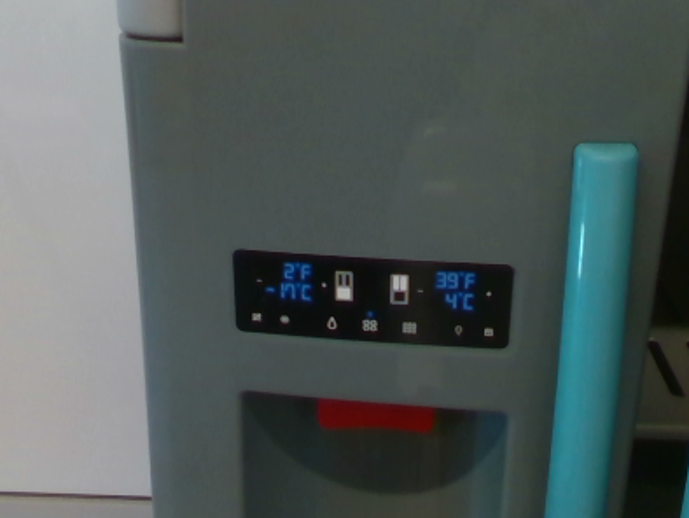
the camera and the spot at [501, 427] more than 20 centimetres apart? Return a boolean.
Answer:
True
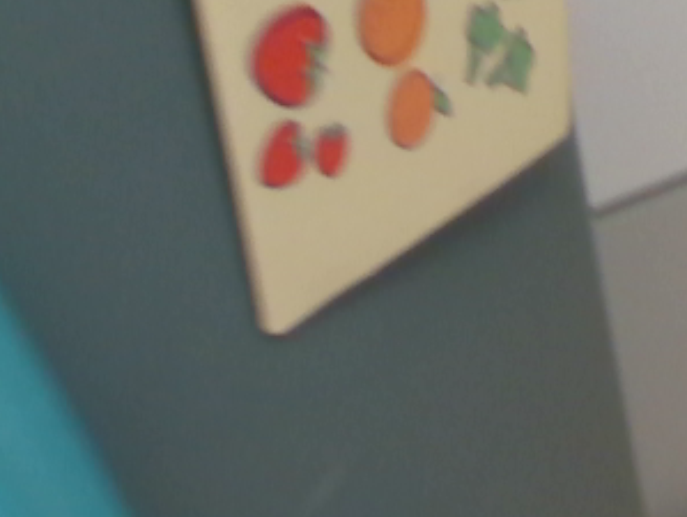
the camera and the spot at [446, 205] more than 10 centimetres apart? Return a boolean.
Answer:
True
